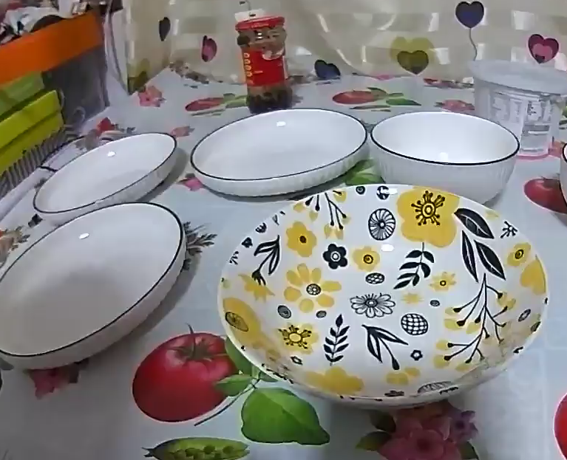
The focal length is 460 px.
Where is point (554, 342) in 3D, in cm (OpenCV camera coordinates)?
(16.1, 6.2, 23.0)

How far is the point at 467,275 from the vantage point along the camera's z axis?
0.881ft

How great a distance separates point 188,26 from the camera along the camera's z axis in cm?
75.6

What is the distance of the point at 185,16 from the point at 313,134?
0.424 meters

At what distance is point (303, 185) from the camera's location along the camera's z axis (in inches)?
15.48

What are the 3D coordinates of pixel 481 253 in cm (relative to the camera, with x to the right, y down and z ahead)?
(12.2, 1.1, 26.4)

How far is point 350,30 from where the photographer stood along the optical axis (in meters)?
0.681

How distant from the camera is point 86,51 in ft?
2.561

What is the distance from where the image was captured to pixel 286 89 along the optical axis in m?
0.622

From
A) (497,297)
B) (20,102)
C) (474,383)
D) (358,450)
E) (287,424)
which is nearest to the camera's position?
(474,383)

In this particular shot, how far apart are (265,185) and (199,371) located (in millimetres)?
180

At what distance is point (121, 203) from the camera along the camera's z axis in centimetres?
39.3

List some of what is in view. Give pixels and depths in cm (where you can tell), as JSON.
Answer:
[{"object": "yellow-and-black floral bowl", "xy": [384, 293], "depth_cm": 27.7}, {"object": "clear plastic tub", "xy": [517, 105]}]

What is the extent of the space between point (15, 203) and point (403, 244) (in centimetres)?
56.5

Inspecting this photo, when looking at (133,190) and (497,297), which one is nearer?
(497,297)

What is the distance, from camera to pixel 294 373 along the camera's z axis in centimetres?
22.3

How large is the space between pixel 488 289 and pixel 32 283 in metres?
0.360

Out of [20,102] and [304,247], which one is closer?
[304,247]
